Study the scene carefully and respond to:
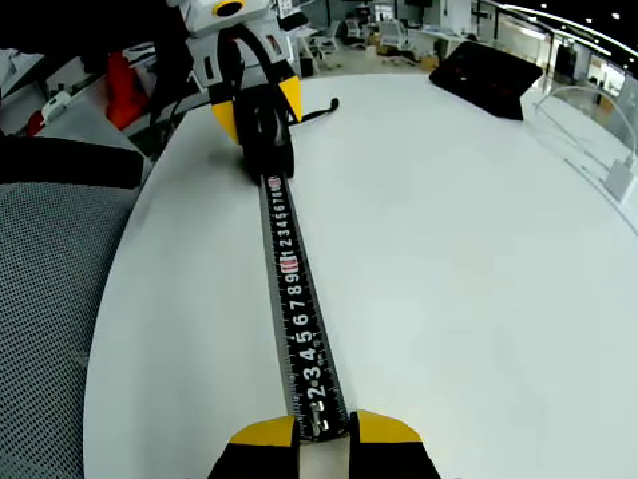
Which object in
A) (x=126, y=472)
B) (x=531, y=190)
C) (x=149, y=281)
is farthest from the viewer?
(x=531, y=190)

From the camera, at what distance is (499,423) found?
0.10m

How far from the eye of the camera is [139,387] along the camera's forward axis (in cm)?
12.8

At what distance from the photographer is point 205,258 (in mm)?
194

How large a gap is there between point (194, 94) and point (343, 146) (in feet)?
3.40

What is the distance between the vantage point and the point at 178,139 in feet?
1.30

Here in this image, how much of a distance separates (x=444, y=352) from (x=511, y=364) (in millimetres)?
41

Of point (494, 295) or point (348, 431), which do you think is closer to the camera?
point (348, 431)

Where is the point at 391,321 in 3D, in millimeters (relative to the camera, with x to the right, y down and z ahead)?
(39, 44, 145)

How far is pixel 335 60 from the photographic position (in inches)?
130.47

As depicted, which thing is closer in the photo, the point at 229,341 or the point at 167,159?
the point at 229,341

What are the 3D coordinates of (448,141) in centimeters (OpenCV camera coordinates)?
(14.2, -11.4, 28.0)

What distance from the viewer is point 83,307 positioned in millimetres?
184

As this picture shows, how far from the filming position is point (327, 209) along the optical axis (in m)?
0.22

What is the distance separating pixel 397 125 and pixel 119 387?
369 millimetres

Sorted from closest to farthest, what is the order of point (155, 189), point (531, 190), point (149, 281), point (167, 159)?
point (149, 281), point (531, 190), point (155, 189), point (167, 159)

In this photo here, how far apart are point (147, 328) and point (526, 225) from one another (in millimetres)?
292

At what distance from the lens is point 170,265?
0.637ft

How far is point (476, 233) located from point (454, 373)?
0.351ft

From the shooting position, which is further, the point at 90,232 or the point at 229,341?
the point at 90,232

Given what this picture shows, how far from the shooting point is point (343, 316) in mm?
152

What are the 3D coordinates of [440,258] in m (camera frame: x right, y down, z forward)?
(0.079, 0.011, 0.171)

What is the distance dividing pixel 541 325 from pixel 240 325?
0.18 metres
